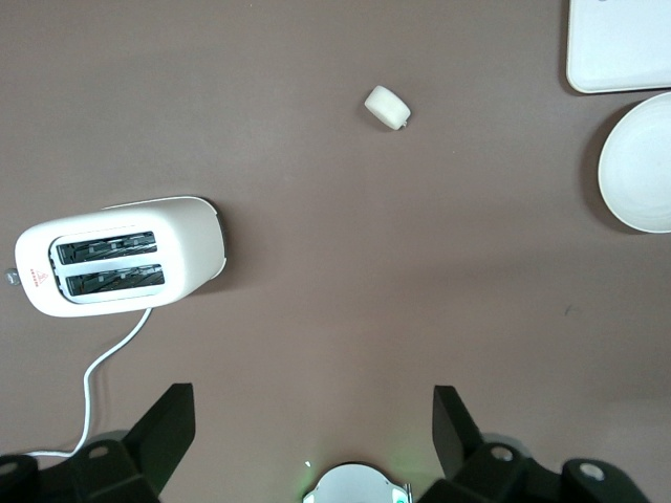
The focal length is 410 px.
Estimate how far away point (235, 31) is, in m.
0.588
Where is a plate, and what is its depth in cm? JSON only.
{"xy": [634, 162], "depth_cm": 59.9}
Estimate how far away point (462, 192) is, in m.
0.622
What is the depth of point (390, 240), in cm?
64.2
